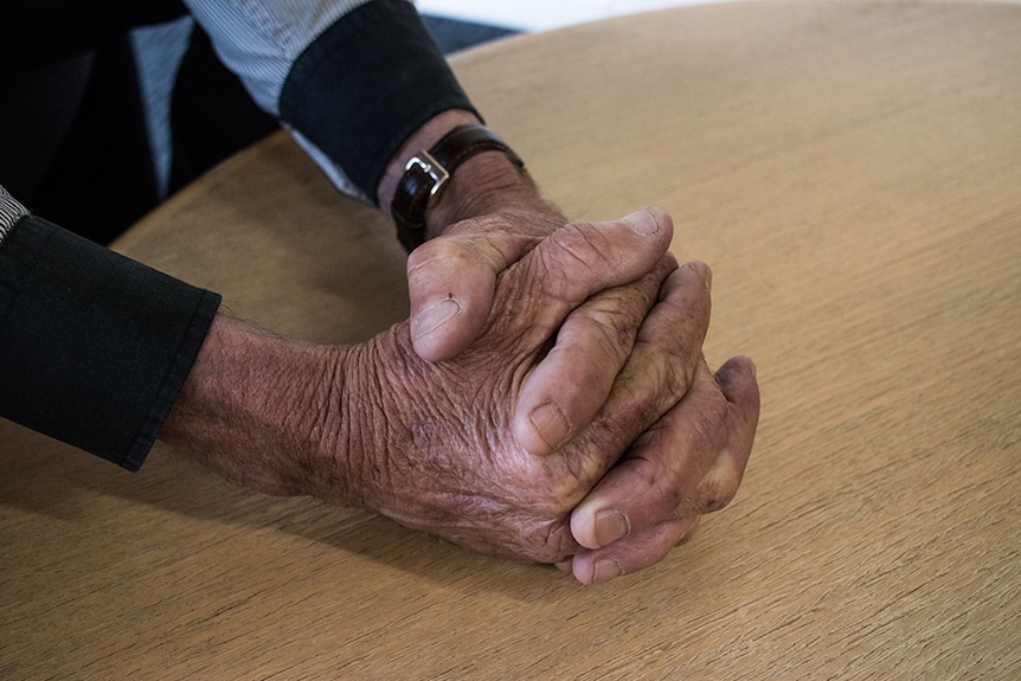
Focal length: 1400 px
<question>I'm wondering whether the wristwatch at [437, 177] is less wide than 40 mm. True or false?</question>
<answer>True.</answer>
